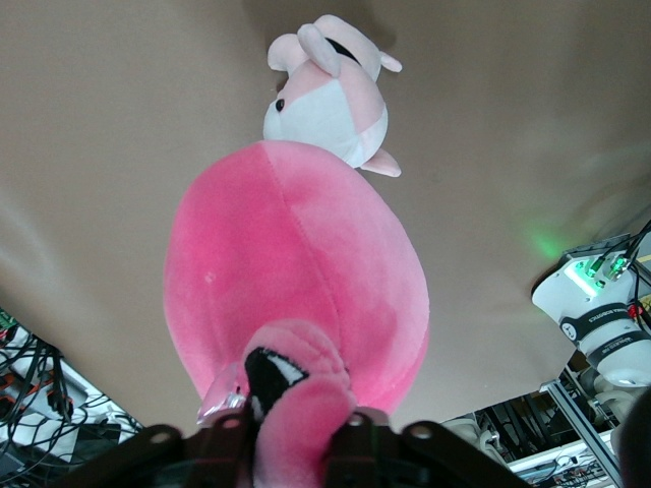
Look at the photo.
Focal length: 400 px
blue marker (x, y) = not found
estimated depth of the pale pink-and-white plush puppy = 32 centimetres
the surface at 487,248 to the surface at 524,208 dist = 10 centimetres
